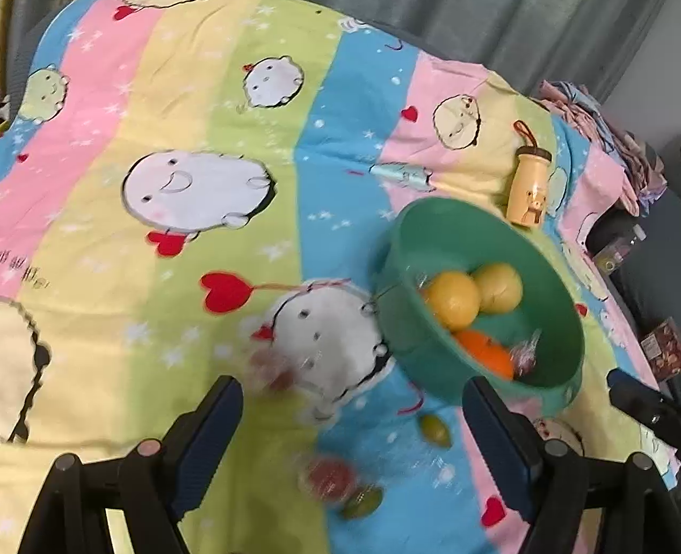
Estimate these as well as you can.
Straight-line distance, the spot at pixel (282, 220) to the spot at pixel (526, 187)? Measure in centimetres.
40.5 cm.

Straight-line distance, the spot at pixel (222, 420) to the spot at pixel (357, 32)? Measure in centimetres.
49.0 cm.

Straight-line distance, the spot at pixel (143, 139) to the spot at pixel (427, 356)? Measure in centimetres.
40.4 cm.

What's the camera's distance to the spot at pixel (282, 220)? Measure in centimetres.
32.1 cm.

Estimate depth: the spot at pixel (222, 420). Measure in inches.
3.7 in.

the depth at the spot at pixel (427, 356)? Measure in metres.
0.214 m.

